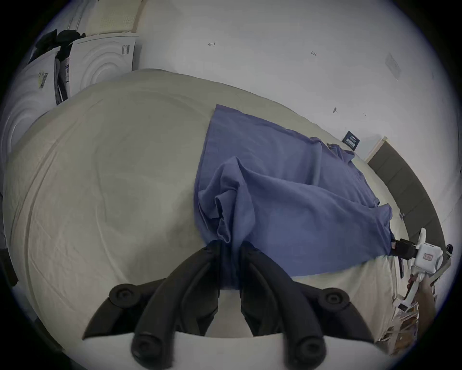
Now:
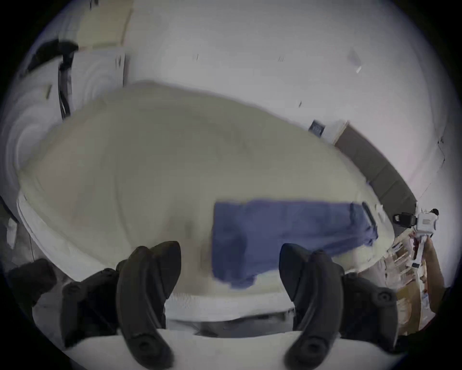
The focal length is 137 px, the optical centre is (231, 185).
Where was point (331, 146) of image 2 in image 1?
[364, 163]
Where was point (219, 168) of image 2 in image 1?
[159, 207]
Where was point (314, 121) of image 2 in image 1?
[348, 133]
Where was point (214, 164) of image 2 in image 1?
[154, 194]
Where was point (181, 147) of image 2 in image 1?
[116, 151]
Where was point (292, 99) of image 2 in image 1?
[325, 102]
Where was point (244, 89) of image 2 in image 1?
[268, 83]
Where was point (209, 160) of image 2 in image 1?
[148, 182]
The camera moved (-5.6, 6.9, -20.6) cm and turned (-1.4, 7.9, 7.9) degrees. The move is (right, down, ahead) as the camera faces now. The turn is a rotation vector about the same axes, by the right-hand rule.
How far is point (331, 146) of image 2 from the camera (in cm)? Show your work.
Match in image 1: (364, 163)
Lens distortion: too large to triangulate
Depth by eye ≈ 105.4 cm
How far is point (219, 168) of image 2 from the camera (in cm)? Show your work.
Match in image 1: (159, 207)
Lens distortion: too large to triangulate
Depth by eye ≈ 32.0 cm
